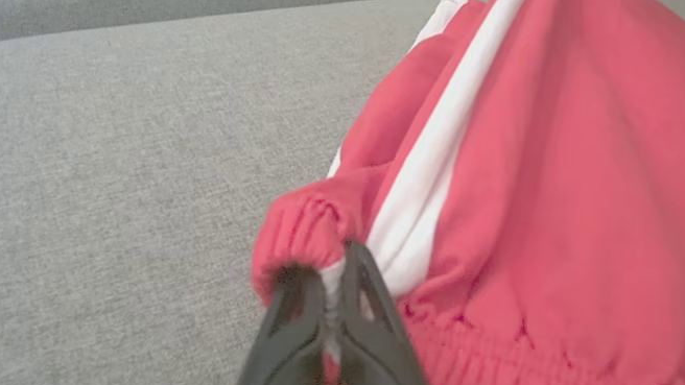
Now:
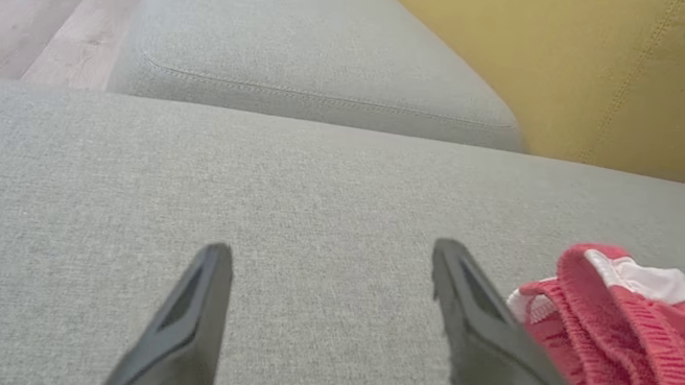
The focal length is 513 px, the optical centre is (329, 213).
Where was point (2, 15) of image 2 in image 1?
out of view
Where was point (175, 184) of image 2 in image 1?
[17, 204]
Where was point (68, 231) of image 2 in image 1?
out of view
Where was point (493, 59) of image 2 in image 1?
out of view
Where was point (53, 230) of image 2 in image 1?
out of view
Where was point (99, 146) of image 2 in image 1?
out of view
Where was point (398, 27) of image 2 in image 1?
out of view
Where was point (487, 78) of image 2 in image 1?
out of view
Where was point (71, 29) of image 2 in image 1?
out of view
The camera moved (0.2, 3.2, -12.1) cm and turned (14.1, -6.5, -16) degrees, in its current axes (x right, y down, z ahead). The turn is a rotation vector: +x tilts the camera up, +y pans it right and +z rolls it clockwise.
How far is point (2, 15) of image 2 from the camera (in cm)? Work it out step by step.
In image 1: out of view, so can't triangulate
Estimated depth ≈ 143.0 cm
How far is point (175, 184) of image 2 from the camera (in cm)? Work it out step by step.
In image 1: (17, 204)
Lens distortion: small
Corrected for the turn = (17, 204) rotated by (-14.1, 6.5, 16) degrees = (86, 253)
Disparity in x = 86 - 175 = -89 px
Pixels from centre = 86 - 329 = -243 px
Depth = (focal length · move right - pixels from centre · move ahead) / disparity = (513 · 0.2 - (-243) · (-12.1)) / (-89) = (102.6 - 2940.3) / (-89) = -2837.7 / (-89) = 31.9 cm
